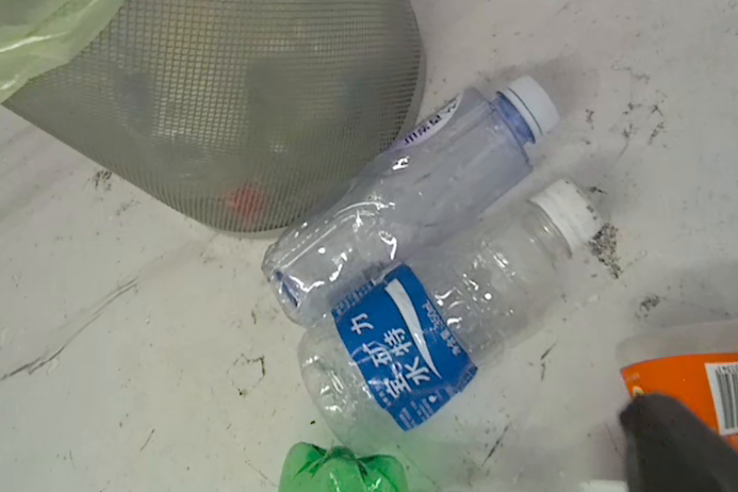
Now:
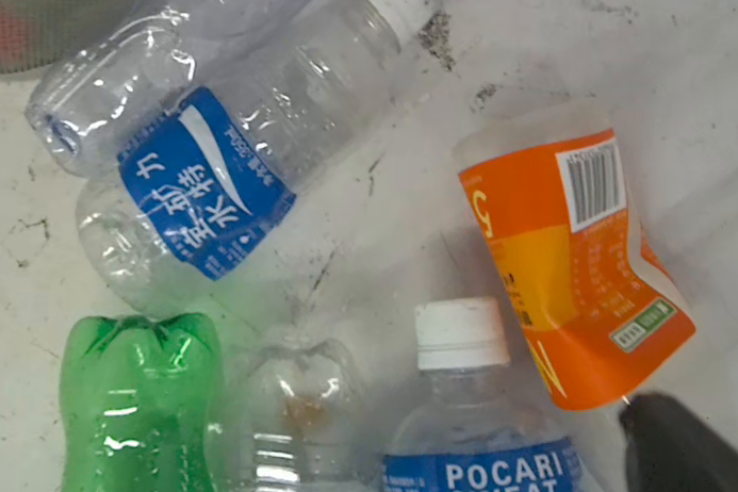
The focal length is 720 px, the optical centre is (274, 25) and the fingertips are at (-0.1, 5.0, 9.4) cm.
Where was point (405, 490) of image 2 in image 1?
out of view
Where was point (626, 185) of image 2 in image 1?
out of view
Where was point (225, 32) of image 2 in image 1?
[420, 220]
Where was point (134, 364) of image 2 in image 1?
out of view
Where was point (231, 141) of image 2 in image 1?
[427, 313]
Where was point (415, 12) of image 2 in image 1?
[586, 225]
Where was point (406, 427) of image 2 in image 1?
out of view
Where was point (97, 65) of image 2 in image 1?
[320, 236]
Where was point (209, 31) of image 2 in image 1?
[407, 218]
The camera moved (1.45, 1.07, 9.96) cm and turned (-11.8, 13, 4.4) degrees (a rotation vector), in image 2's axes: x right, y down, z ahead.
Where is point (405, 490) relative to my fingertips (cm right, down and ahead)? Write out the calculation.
Match in image 1: out of view, so can't triangulate
Depth by eye ≈ 22.9 cm
Right of the camera ≈ 4.2 cm
Down from the camera ≈ 13.9 cm
From the fingertips = (right, down, depth) - fingertips = (4.2, 13.9, 22.9) - (-0.1, 5.0, 9.4) = (4.3, 8.9, 13.5) cm
Between the fingers? no
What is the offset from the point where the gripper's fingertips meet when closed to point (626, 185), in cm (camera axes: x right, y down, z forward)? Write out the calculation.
Match in image 1: out of view, so can't triangulate
Depth by eye ≈ 25.5 cm
Right of the camera ≈ 12.5 cm
Down from the camera ≈ 5.3 cm
From the fingertips = (right, down, depth) - fingertips = (12.5, 5.3, 25.5) - (-0.1, 5.0, 9.4) = (12.6, 0.3, 16.1) cm
Between the fingers? no
